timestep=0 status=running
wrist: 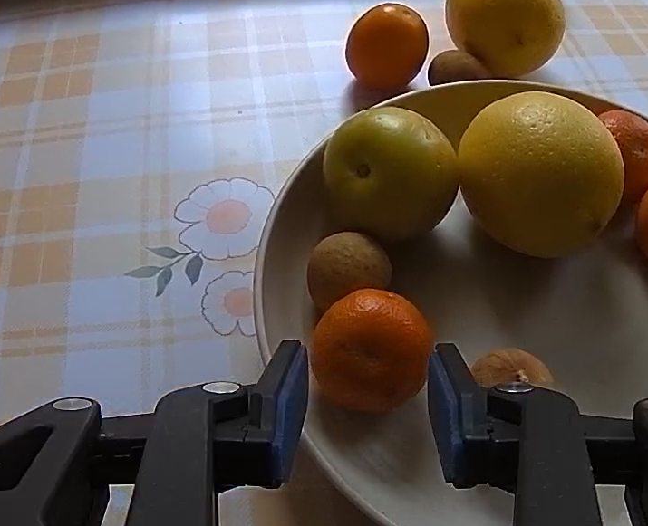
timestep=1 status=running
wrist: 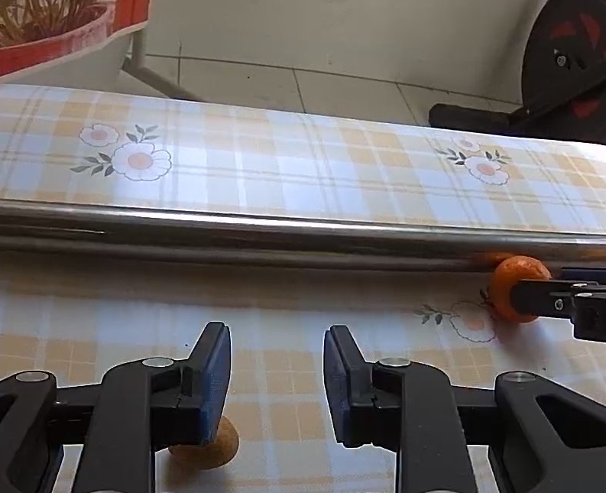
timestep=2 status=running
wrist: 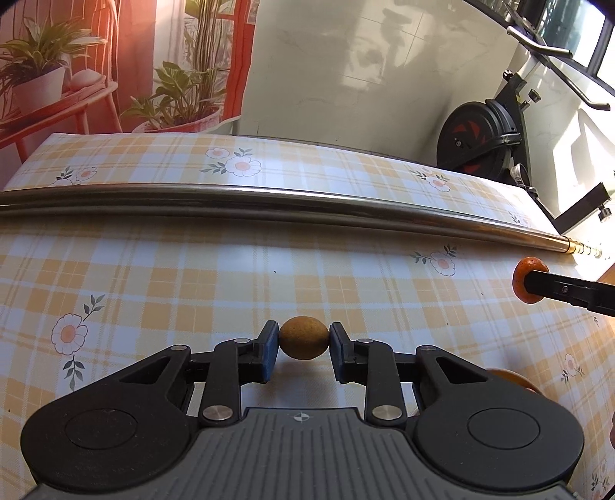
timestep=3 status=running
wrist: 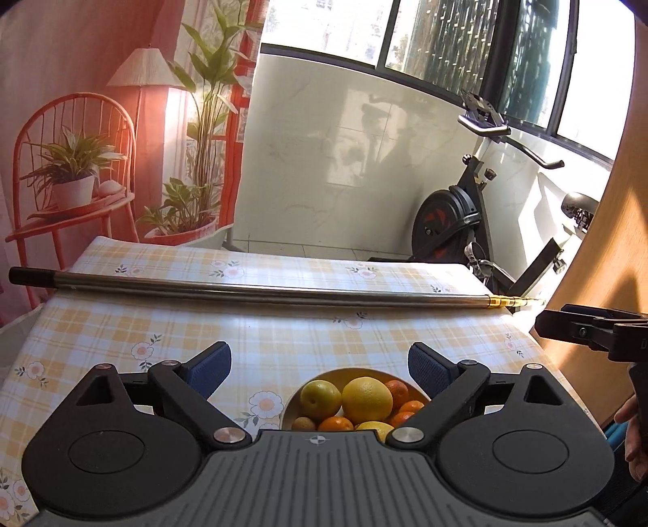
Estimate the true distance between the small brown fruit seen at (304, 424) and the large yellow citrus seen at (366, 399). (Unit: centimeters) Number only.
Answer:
7.1
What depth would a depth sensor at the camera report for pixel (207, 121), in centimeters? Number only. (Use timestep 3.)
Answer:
95.1
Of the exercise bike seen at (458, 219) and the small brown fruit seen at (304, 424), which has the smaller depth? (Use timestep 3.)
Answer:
small brown fruit
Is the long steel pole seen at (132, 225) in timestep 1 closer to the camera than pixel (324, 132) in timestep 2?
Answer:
yes
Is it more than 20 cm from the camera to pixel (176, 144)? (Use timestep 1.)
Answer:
yes
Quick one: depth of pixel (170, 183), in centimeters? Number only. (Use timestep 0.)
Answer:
26.7
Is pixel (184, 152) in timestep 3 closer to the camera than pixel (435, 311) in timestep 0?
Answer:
no
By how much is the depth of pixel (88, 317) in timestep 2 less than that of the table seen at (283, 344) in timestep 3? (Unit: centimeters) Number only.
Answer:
26.3
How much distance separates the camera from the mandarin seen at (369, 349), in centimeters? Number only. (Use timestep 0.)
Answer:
18.8
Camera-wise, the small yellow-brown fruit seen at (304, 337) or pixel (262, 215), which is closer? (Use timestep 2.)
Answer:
small yellow-brown fruit seen at (304, 337)
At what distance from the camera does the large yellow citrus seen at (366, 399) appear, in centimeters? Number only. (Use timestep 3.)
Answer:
30.3
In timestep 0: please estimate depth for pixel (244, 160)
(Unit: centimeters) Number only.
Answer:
27.5
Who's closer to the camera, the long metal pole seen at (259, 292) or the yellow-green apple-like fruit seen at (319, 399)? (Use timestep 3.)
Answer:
yellow-green apple-like fruit
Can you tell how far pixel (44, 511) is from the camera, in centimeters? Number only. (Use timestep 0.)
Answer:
7.0
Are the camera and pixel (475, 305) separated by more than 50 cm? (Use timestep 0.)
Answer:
no
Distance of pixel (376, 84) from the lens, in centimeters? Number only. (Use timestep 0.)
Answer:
29.1
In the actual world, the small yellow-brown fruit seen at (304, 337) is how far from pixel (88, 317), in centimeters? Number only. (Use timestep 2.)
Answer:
14.8
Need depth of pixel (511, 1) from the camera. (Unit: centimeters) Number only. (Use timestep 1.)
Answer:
139.7
